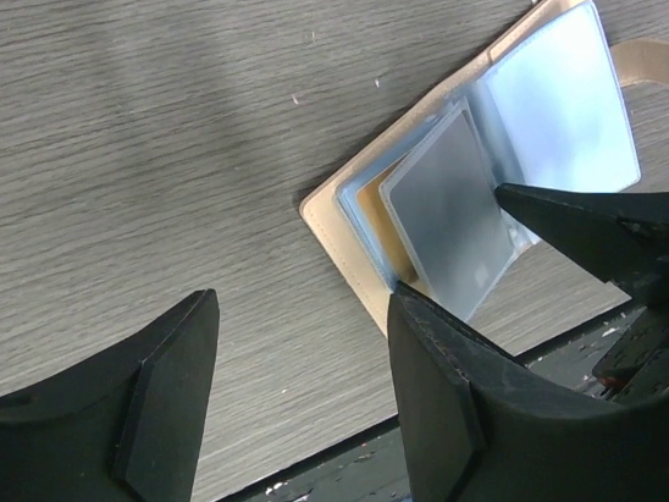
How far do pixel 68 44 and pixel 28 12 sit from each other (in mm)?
13

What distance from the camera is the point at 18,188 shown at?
0.531ft

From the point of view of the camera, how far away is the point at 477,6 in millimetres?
210

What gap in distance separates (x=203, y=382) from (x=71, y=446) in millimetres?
70

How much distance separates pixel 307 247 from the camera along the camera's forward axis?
0.717 ft

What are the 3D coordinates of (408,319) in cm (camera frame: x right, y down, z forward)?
(1.6, 1.5, 11.9)

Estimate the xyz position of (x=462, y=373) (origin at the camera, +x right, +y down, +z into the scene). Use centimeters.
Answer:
(2.1, 2.0, 8.7)

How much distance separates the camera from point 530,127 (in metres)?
0.235

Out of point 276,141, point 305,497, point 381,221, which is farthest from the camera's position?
point 305,497

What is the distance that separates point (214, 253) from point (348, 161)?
64mm

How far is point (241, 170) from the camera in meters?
0.193

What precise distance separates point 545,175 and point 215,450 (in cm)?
19.7

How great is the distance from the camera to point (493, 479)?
0.216ft

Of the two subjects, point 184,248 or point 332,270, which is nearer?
point 184,248

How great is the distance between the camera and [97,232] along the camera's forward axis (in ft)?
0.584

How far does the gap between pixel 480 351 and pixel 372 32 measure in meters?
0.139

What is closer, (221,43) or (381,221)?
(221,43)

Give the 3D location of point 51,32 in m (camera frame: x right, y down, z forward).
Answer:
(-0.084, -0.065, 0.150)

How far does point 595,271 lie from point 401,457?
14.7cm

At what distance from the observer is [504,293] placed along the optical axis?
0.284m

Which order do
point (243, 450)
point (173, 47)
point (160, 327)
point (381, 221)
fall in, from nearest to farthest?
point (160, 327), point (173, 47), point (381, 221), point (243, 450)

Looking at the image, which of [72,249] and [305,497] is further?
[305,497]

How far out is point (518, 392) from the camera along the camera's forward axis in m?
0.078
